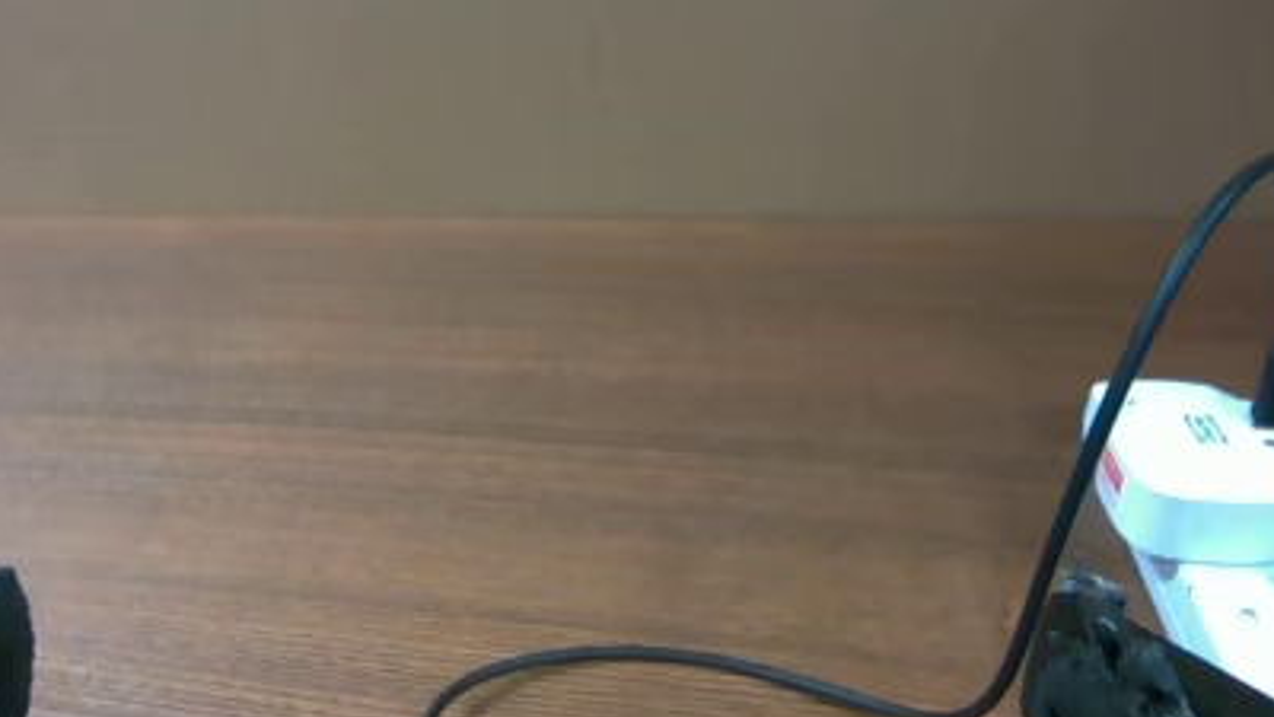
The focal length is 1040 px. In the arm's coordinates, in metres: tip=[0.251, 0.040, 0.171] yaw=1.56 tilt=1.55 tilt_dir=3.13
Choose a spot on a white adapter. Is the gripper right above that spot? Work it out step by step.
White adapter: at (1224, 489)
Going straight down, the gripper lands: below the picture
Offset right in the picture ≈ 0.192 m
Offset up in the picture ≈ 0.173 m
Picture right, in the arm's axes = (cos(yaw), sin(yaw)) = (cos(1.56), sin(1.56)) = (0.011, 1.000)
Picture up, in the arm's axes = (-sin(yaw), cos(yaw)) = (-1.000, 0.011)
Move = offset right × picture right + offset up × picture up = 0.192 × (0.011, 1.000) + 0.173 × (-1.000, 0.011) = (-0.171, 0.194) m
Target = tip + move = (0.251, 0.040) + (-0.171, 0.194) = (0.080, 0.234) m
Distance to move = √((-0.171)² + 0.194²) = 0.259 m
Lined up (within 0.02 m)? 0.259 ≥ 0.02, so no
